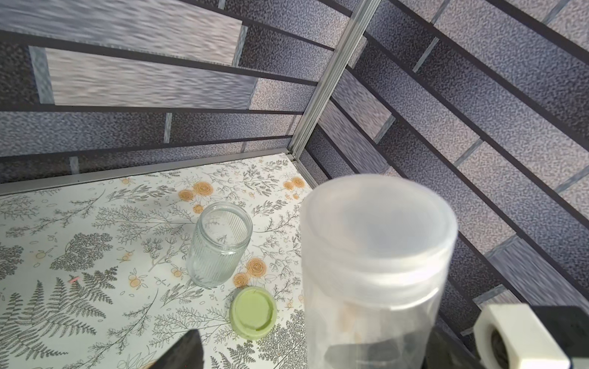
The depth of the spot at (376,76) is 64 centimeters.
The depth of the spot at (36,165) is 45 centimeters.
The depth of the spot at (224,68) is 53 centimeters.
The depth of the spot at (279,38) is 56 centimeters.
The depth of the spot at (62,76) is 39 centimeters.
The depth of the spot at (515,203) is 47 centimeters.
